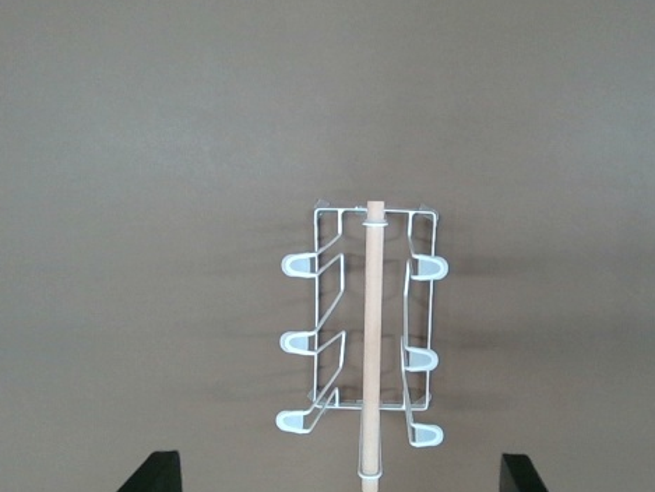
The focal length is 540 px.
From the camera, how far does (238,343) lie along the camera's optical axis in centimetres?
63.0

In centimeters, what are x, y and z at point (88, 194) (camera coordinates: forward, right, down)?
(62.7, -26.3, -5.5)

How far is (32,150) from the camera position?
62.7 cm

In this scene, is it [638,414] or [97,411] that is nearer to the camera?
[638,414]

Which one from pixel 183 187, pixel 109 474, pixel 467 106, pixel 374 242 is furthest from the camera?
pixel 109 474

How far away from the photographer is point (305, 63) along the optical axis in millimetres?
590

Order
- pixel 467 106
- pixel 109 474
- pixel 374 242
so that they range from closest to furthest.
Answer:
pixel 374 242
pixel 467 106
pixel 109 474

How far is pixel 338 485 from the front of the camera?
63.8 centimetres

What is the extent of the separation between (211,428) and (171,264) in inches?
7.86

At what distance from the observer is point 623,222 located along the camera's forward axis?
0.574m

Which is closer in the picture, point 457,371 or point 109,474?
point 457,371

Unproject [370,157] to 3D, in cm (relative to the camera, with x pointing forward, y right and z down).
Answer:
(59.4, 4.8, -9.6)

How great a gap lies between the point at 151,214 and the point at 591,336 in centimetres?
51.6

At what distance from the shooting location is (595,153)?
1.868ft

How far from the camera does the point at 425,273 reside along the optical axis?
44.2cm

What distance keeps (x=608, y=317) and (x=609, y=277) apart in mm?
47

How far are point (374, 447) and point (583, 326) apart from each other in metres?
0.301

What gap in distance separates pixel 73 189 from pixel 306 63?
29.3 cm

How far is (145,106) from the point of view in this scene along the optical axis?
2.003ft

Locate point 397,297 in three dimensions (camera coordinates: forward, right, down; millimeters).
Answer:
(607, 79, 58)

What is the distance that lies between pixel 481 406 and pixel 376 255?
11.58 inches

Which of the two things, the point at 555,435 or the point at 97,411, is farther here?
the point at 97,411

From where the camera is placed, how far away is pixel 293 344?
467 millimetres
